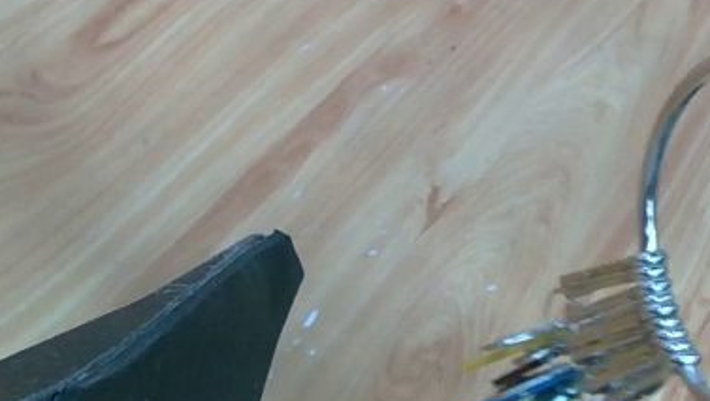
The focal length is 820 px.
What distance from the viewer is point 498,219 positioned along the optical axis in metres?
0.369

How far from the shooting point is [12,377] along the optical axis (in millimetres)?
93

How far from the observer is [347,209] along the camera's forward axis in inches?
14.08

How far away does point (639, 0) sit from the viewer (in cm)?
44.1

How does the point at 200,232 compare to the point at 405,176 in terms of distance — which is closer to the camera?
the point at 200,232

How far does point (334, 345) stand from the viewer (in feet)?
1.094

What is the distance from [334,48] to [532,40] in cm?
10.4

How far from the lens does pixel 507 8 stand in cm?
42.0

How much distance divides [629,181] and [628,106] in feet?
0.149

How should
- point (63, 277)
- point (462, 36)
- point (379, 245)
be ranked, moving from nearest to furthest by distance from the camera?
point (63, 277) < point (379, 245) < point (462, 36)

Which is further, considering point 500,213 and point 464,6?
point 464,6

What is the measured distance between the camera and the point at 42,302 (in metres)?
0.322

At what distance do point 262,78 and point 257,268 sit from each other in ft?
0.809

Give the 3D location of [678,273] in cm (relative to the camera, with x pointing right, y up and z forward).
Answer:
(15.6, -3.6, 37.4)

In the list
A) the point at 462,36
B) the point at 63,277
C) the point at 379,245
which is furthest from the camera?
the point at 462,36

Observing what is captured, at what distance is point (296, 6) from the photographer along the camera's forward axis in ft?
1.296

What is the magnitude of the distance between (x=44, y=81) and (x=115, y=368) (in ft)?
0.948

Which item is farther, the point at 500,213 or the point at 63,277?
the point at 500,213

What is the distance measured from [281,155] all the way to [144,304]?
24.9cm

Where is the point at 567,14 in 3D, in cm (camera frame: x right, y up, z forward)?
(11.5, 10.1, 42.6)

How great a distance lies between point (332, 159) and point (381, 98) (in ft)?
0.131

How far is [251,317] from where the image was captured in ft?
0.451

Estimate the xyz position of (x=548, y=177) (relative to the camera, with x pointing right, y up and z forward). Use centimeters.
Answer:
(9.3, 1.1, 38.2)
